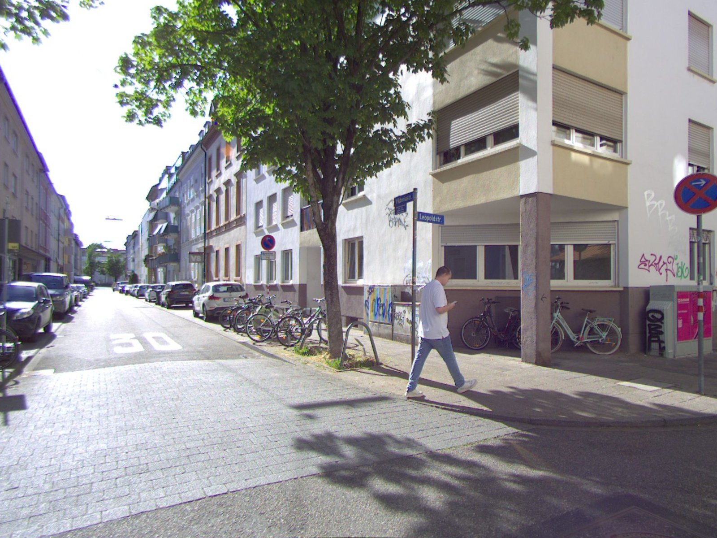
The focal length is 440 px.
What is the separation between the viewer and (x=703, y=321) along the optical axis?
10.1 meters

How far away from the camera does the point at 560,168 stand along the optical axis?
28.1 feet

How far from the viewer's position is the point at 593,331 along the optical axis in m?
9.52

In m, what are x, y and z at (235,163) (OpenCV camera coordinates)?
(-2.38, -1.97, 8.58)

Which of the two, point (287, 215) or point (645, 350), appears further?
point (287, 215)

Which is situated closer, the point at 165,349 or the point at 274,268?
the point at 165,349

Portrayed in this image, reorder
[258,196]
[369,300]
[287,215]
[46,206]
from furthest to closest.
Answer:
[46,206]
[258,196]
[287,215]
[369,300]

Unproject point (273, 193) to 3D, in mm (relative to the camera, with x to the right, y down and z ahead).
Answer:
(-3941, -3344, 20463)

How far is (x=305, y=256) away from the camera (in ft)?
59.5

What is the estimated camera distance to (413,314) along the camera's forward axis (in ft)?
20.0

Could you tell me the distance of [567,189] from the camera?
28.3ft

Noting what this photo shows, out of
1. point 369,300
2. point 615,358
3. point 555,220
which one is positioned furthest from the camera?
point 369,300

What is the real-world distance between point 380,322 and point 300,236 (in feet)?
22.2

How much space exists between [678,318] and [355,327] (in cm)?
799

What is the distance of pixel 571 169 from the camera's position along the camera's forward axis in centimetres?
869

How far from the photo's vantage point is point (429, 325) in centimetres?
595

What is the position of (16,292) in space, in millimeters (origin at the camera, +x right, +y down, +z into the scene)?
(-10514, 675, 13544)

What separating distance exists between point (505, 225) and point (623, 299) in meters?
2.96

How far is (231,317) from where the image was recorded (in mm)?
13807

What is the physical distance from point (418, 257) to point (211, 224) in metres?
23.6

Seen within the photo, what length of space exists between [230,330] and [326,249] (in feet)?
19.4

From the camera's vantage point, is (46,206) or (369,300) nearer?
(369,300)

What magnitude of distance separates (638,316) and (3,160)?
112 feet
